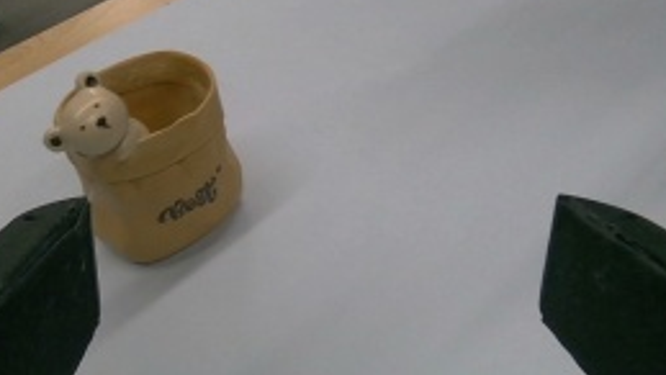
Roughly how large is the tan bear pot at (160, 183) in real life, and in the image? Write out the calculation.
Real span ≈ 9.9 cm
Opposite edges: (115, 64), (177, 249)
Apparent span = √((177 - 115)² + (249 - 64)²) = 195 px
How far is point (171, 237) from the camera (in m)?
0.275
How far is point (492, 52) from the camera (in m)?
0.373
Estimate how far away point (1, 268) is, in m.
0.073
